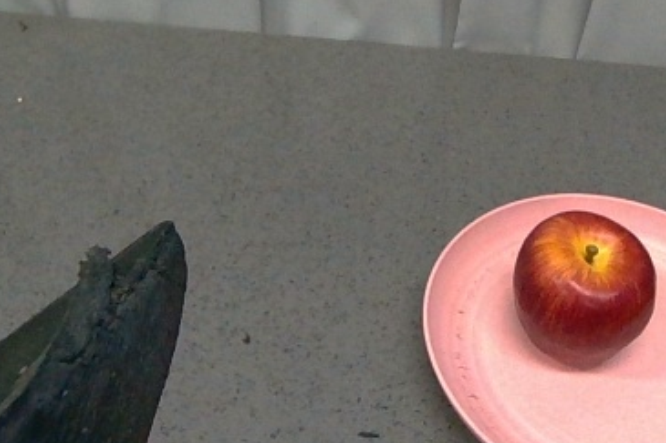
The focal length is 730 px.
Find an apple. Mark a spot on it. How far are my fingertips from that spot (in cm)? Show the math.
Where the fingertips would meet: pixel (488, 249), depth ≈ 10.2 cm
Apple: pixel (584, 270), depth ≈ 39.5 cm
Ahead = object depth - fingertip depth = 39.5 - 10.2 = 29.3 cm
Right of the fingertips ≈ 8.2 cm
Down from the fingertips ≈ 6.5 cm
Total distance = sqrt(ahead^2 + right^2 + down^2) = sqrt(29.3^2 + 8.2^2 + 6.5^2) = 31.1 cm
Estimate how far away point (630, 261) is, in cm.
40.1
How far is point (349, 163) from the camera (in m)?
0.58
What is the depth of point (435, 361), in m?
0.39
